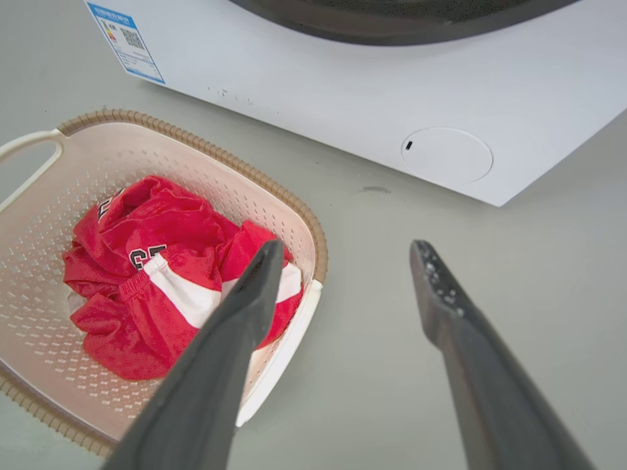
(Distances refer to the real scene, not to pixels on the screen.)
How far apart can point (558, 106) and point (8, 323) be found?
1.871 feet

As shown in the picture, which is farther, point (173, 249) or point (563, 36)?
point (173, 249)

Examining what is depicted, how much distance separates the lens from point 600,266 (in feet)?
1.53

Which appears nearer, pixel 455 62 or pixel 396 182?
pixel 455 62

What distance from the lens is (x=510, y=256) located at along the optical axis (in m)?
0.47

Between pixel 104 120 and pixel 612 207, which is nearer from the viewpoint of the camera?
pixel 104 120

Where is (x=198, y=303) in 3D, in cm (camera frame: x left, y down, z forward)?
(11.6, 6.9, 33.3)

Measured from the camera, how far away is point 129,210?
1.250 ft

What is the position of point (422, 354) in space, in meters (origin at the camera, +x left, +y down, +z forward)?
(-0.140, 0.155, 0.403)

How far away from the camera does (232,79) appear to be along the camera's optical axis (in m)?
0.44

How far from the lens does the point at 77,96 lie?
1.727ft

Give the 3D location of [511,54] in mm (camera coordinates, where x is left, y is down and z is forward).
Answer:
(-174, -161, 264)

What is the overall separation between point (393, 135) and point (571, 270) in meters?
0.35

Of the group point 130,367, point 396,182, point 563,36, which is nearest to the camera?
point 563,36

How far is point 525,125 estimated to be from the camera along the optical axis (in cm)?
32.6

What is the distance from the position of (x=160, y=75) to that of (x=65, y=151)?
207mm

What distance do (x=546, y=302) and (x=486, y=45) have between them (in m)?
0.37

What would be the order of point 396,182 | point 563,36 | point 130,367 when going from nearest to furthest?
point 563,36 → point 130,367 → point 396,182

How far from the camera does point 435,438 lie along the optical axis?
36.4 cm

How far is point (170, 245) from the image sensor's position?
1.197ft

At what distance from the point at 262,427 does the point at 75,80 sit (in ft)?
1.98

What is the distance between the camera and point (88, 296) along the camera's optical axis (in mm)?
373

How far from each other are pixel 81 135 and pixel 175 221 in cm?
13.2
